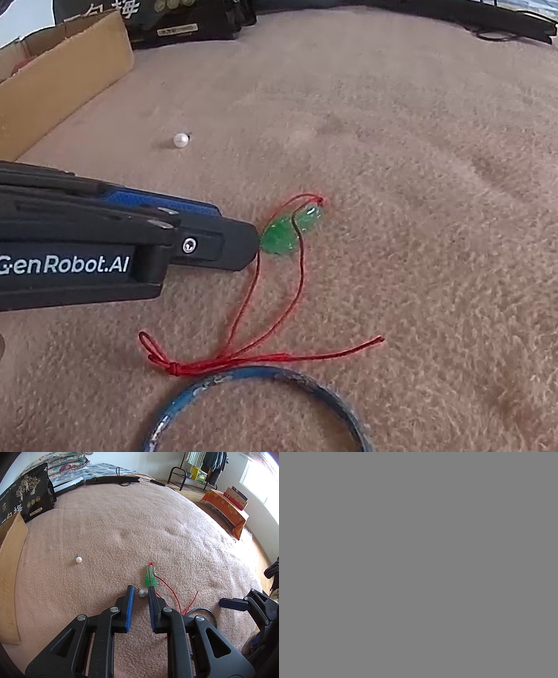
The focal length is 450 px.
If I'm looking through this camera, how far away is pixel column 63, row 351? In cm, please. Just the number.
15.4

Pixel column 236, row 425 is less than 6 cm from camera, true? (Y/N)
N.

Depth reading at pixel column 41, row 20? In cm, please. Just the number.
77.8

